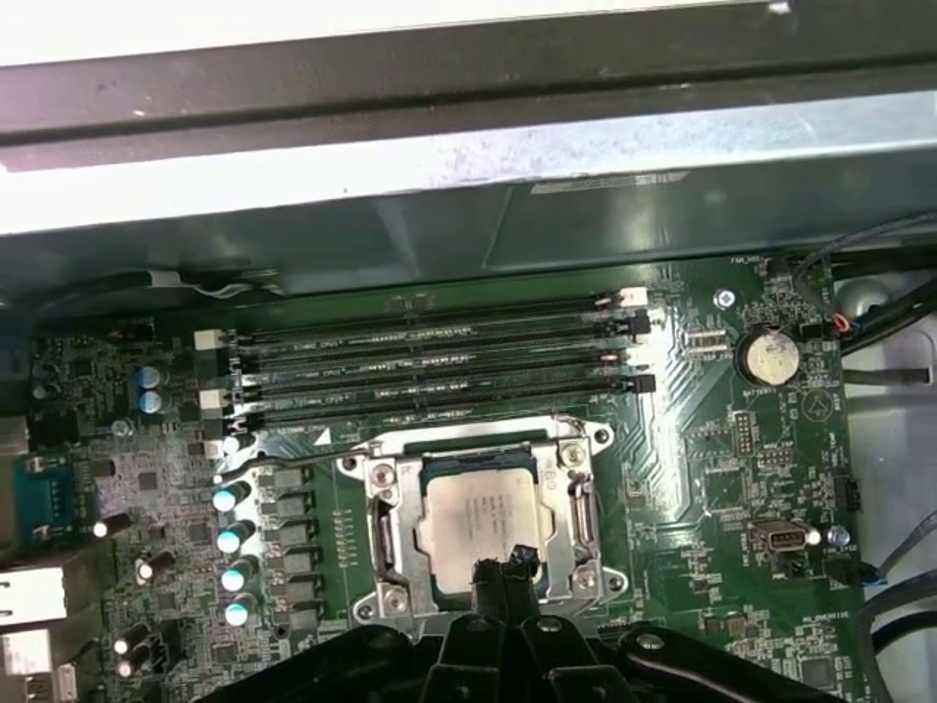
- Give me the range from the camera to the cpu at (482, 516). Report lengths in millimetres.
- It's roughly 210 mm from the lens.
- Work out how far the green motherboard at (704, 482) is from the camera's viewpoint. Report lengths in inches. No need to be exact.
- Looks like 9 in.
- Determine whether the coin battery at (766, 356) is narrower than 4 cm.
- yep
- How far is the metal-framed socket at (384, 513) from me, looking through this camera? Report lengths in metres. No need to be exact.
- 0.21 m or so.
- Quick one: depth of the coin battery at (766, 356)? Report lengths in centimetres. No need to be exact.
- About 22 cm from the camera.
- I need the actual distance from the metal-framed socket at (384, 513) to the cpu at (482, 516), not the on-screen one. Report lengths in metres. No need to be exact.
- approx 0.04 m
